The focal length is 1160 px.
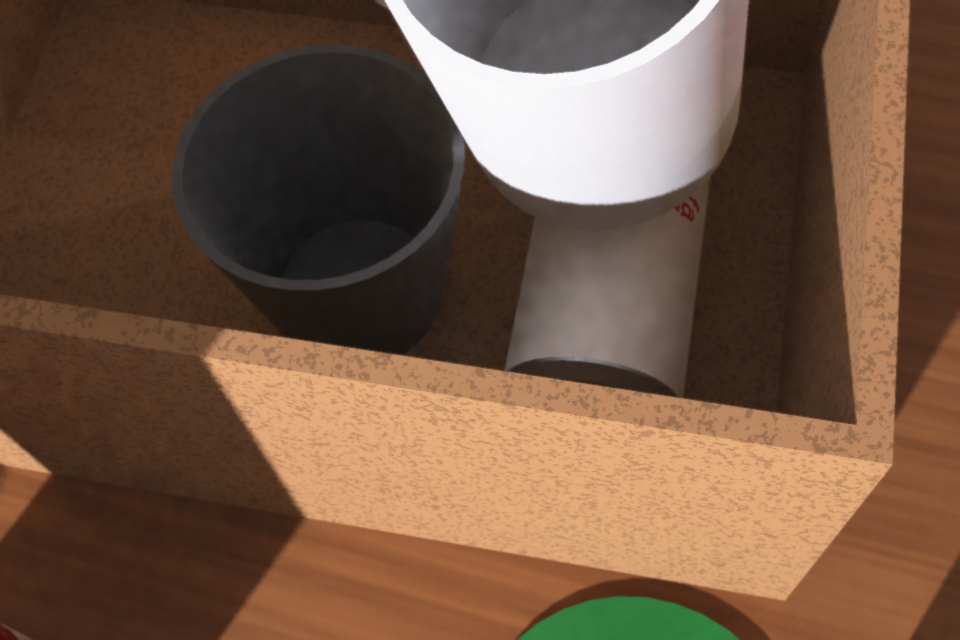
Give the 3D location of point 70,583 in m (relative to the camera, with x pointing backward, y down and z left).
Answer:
(-0.357, 0.081, 0.126)

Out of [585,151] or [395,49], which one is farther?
[395,49]

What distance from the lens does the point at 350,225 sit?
1.315 feet

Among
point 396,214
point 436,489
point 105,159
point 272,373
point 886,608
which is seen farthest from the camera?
point 105,159

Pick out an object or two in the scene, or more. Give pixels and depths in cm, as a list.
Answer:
- cup [326, 193]: 38.8 cm

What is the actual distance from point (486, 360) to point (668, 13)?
0.402ft

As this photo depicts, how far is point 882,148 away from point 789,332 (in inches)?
4.07

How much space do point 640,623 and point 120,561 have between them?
16.0 centimetres

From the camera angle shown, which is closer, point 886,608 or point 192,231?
point 192,231

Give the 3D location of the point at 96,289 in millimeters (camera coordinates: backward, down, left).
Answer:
(-399, -10, 132)

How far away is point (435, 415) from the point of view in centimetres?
26.0

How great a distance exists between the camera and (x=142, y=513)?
0.37 metres

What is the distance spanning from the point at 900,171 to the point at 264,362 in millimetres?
150

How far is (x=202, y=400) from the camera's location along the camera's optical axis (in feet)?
0.92

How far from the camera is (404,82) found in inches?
13.37

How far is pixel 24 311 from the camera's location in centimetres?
26.3

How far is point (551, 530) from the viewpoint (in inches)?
12.76

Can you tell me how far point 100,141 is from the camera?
1.402 ft
